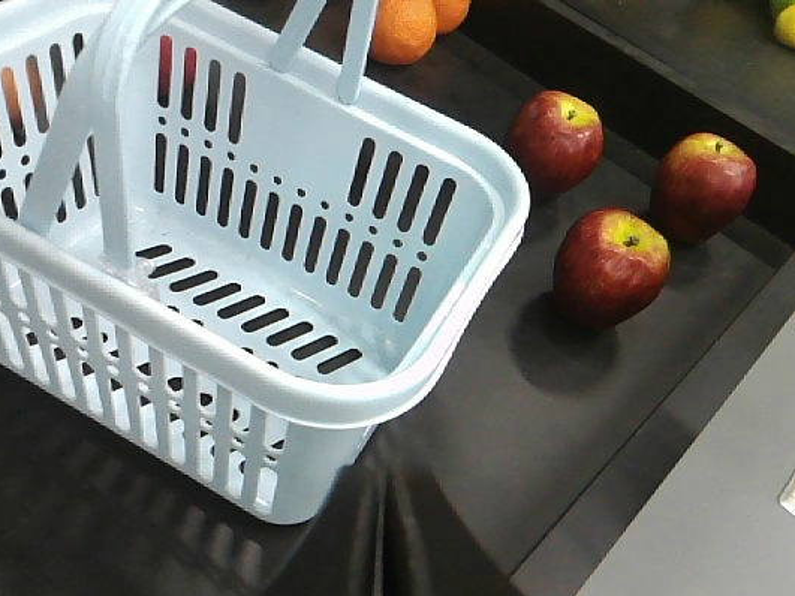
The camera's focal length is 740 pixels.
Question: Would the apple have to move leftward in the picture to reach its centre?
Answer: yes

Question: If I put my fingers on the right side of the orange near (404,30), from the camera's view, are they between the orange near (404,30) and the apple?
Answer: yes

